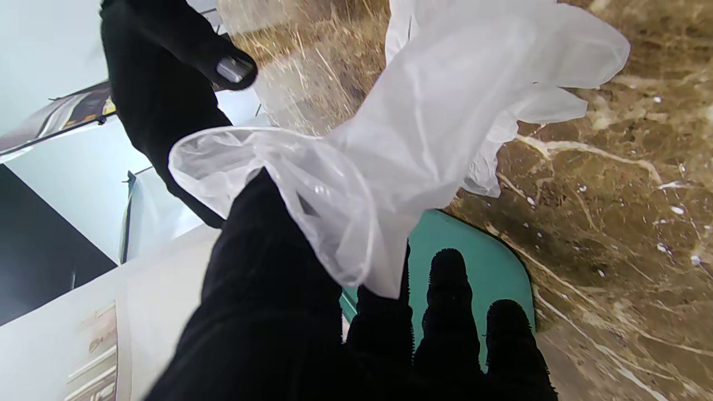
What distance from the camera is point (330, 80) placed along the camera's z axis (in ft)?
1.34

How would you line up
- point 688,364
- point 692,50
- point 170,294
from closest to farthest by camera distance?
1. point 692,50
2. point 688,364
3. point 170,294

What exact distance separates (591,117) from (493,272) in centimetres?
15.0

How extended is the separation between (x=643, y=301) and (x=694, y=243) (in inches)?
2.37

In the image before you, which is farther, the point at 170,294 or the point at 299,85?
the point at 170,294

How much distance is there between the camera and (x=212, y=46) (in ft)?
0.49

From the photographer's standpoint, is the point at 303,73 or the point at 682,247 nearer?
the point at 682,247

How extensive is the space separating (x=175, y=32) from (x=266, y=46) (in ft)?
1.47

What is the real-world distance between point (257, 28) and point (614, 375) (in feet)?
2.19

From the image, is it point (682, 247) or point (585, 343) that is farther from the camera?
point (585, 343)

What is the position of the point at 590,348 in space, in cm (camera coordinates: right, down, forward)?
(20.0, 12.5, 26.3)

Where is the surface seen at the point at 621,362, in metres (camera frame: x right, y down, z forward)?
(0.210, 0.127, 0.241)

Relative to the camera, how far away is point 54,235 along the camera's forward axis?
246.1cm

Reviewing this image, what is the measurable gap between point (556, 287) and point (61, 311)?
4.337ft

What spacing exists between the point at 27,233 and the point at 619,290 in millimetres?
3543

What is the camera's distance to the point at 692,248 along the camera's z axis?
0.16 meters

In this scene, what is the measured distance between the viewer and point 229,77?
146 millimetres

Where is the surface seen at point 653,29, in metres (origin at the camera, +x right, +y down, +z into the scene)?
(0.127, -0.076, 0.128)

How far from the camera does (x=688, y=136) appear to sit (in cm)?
13.7

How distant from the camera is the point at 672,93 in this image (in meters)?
0.13

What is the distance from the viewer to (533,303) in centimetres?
29.5

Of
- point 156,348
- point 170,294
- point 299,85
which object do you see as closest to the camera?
point 299,85

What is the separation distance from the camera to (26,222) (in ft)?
7.64
